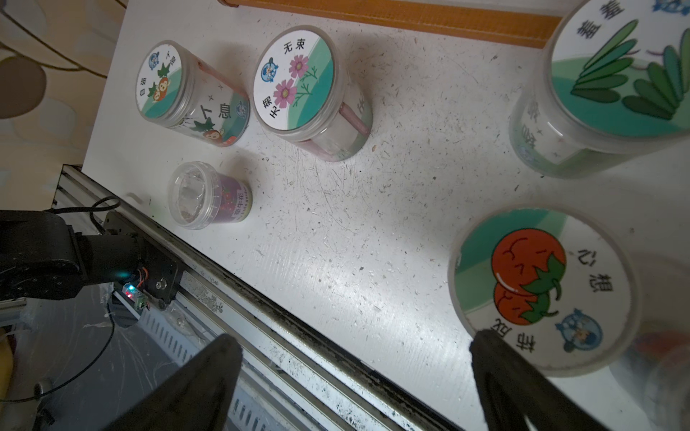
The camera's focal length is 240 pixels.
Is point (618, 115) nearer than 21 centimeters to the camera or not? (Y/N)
Y.
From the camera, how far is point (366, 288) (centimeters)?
24.7 centimeters or so.
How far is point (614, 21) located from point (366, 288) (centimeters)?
I'd say 23.8 centimeters.
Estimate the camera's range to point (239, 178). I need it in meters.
Its depth is about 0.322 meters.
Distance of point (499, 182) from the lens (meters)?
I'd say 0.211 meters.
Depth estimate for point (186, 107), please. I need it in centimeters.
The camera is 25.6 centimeters from point (186, 107).
